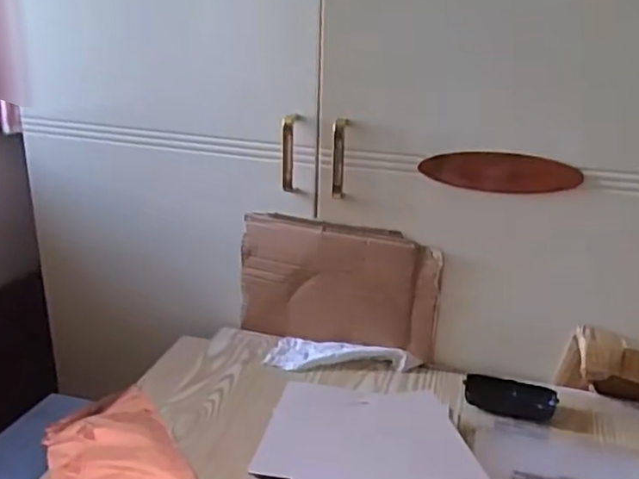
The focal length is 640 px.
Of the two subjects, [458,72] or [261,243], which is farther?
[261,243]

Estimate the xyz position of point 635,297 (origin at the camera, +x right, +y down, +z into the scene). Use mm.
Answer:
(405, 74, 808)

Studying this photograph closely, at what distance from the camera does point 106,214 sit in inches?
47.85

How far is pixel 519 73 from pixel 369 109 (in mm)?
185

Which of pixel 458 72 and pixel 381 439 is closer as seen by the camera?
pixel 381 439

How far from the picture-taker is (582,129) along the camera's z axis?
0.761 meters

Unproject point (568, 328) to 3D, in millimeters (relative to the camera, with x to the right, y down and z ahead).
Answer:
(333, 119, 843)

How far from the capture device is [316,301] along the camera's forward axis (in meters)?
0.914

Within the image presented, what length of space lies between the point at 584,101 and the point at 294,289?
1.472 ft

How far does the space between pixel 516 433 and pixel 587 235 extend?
0.868 feet

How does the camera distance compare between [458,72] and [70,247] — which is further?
[70,247]

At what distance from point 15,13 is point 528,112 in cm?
83.6

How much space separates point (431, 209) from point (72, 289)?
696 millimetres

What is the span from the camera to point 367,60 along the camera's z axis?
2.631 ft

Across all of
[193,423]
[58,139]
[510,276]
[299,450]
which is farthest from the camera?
[58,139]

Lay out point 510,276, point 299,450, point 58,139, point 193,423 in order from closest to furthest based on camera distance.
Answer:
point 299,450, point 193,423, point 510,276, point 58,139

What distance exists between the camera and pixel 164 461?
2.243ft

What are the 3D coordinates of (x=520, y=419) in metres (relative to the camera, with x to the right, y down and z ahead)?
(0.247, 0.221, 0.772)

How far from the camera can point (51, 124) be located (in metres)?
1.093

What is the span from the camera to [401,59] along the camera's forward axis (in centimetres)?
79.6

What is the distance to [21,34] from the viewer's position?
109.1 cm

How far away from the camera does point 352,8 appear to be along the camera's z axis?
0.785m

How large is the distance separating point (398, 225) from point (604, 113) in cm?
28.3
